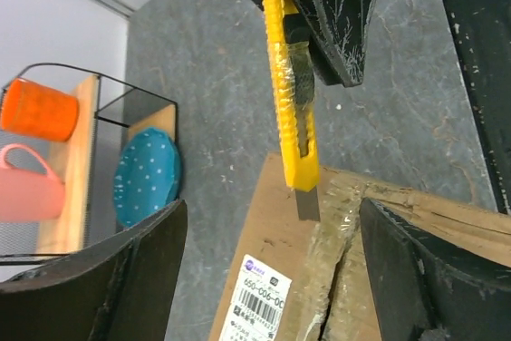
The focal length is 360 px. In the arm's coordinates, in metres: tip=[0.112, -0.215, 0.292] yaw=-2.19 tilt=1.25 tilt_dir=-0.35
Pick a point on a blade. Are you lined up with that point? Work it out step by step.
Blade: at (306, 199)
Where the gripper would land if lowered straight down: (447, 240)
Error right in the image ≈ -0.008 m
Error up in the image ≈ 0.009 m
Image right, in the arm's axes = (cos(yaw), sin(yaw)) = (cos(-2.19), sin(-2.19)) = (-0.580, -0.814)
Image up, in the arm's axes = (-sin(yaw), cos(yaw)) = (0.814, -0.580)
Move = error right * image right + error up * image up = -0.008 * (-0.580, -0.814) + 0.009 * (0.814, -0.580) = (0.012, 0.001) m
Goal = tip + move = (0.112, -0.215) + (0.012, 0.001) = (0.124, -0.214) m
Distance to move = sqrt(0.012^2 + 0.001^2) = 0.012 m
Lined up (within 0.02 m)? 0.012 < 0.02, so yes
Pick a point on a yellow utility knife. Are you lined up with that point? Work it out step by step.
Yellow utility knife: at (291, 63)
Where the gripper would land if lowered straight down: (447, 240)
Error right in the image ≈ 0.011 m (measured in the arm's xy plane; from this camera angle, the point appears left of the landing spot)
Error up in the image ≈ 0.064 m
Image right, in the arm's axes = (cos(yaw), sin(yaw)) = (cos(-2.19), sin(-2.19)) = (-0.580, -0.814)
Image up, in the arm's axes = (-sin(yaw), cos(yaw)) = (0.814, -0.580)
Move = error right * image right + error up * image up = 0.011 * (-0.580, -0.814) + 0.064 * (0.814, -0.580) = (0.046, -0.046) m
Goal = tip + move = (0.112, -0.215) + (0.046, -0.046) = (0.158, -0.261) m
Distance to move = sqrt(0.046^2 + (-0.046)^2) = 0.065 m
Lined up (within 0.02 m)? 0.065 >= 0.02, so no
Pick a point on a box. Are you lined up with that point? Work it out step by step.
Box: at (296, 316)
Where the gripper would land if lowered straight down: (447, 240)
Error right in the image ≈ -0.058 m
Error up in the image ≈ -0.057 m
Image right, in the arm's axes = (cos(yaw), sin(yaw)) = (cos(-2.19), sin(-2.19)) = (-0.580, -0.814)
Image up, in the arm's axes = (-sin(yaw), cos(yaw)) = (0.814, -0.580)
Move = error right * image right + error up * image up = -0.058 * (-0.580, -0.814) + (-0.057) * (0.814, -0.580) = (-0.013, 0.080) m
Goal = tip + move = (0.112, -0.215) + (-0.013, 0.080) = (0.099, -0.135) m
Distance to move = sqrt((-0.013)^2 + 0.080^2) = 0.081 m
Lined up (within 0.02 m)? 0.081 >= 0.02, so no
